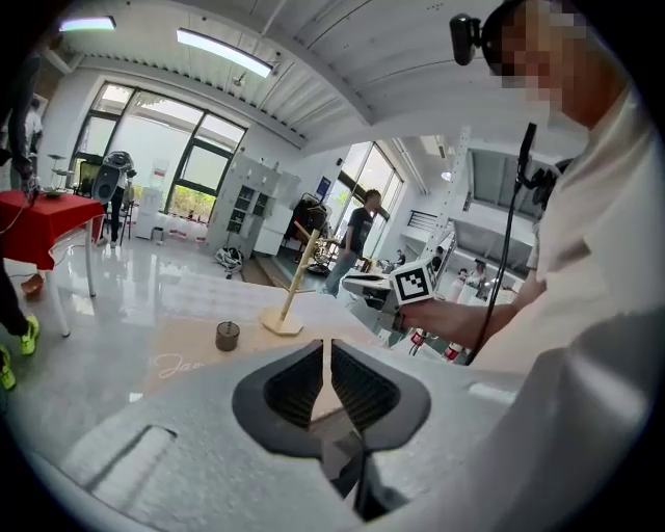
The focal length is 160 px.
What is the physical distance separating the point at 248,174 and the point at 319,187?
5.723ft

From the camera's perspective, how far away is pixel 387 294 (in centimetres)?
28.8

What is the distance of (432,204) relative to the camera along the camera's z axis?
524.2cm

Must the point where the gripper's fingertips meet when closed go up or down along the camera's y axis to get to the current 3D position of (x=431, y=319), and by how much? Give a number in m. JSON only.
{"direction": "down", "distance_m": 0.050}

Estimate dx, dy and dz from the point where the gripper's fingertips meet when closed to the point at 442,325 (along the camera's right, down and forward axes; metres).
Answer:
(0.197, 0.060, 0.134)

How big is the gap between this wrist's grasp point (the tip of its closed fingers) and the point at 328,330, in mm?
518

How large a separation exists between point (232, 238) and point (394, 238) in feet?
18.136

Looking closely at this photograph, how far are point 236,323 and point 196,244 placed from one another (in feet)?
9.722

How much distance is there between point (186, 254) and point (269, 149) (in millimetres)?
2463

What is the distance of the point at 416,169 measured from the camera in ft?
15.306

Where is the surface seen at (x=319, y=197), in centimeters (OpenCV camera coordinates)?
(-27.5, -164.5, 368.6)

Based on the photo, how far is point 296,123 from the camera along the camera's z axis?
2.302 metres

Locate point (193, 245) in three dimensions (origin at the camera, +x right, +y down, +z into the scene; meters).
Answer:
(-2.518, -0.348, 2.344)

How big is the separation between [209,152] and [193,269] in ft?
7.422

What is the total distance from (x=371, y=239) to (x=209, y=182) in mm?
5276

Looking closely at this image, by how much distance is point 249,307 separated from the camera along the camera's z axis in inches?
20.21

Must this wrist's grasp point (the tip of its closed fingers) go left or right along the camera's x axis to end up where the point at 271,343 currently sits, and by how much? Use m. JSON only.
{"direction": "left", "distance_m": 0.175}

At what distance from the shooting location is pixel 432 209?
5227 millimetres

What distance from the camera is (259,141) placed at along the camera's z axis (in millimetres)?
2405

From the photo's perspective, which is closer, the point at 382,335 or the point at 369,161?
the point at 382,335

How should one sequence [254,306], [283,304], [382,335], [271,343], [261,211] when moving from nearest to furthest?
1. [271,343]
2. [254,306]
3. [283,304]
4. [382,335]
5. [261,211]

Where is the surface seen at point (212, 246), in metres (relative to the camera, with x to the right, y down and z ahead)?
(-2.051, -0.310, 2.346)

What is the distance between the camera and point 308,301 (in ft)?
2.473

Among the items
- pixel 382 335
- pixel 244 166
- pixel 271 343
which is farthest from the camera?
pixel 244 166

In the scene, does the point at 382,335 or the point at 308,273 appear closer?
the point at 382,335

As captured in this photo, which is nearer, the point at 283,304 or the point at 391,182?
the point at 283,304

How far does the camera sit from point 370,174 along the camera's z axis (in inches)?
183.60
